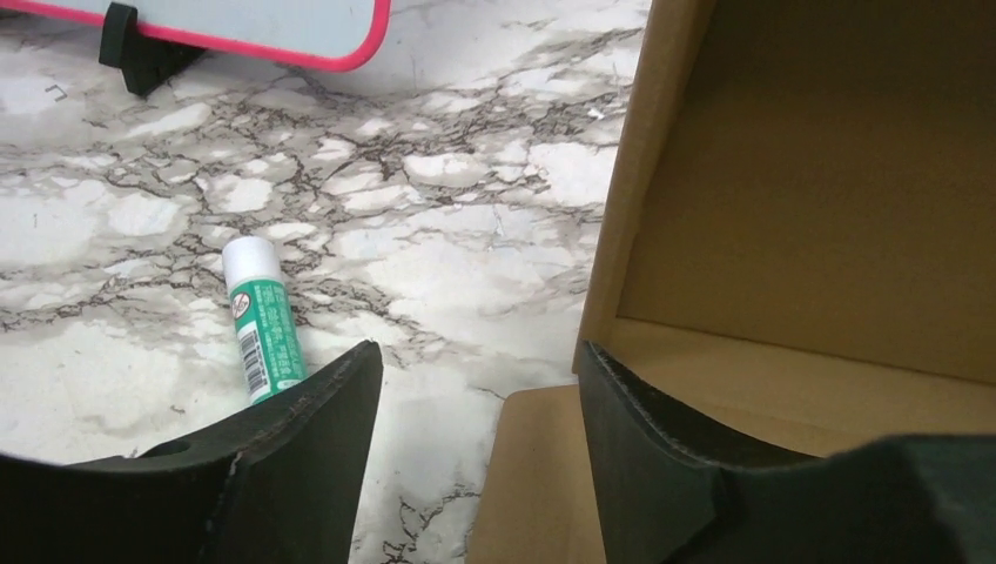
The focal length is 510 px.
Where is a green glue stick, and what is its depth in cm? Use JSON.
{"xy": [264, 323], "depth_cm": 17.2}
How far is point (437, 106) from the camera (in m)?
0.261
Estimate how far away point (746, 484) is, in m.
0.049
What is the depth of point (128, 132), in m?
0.253
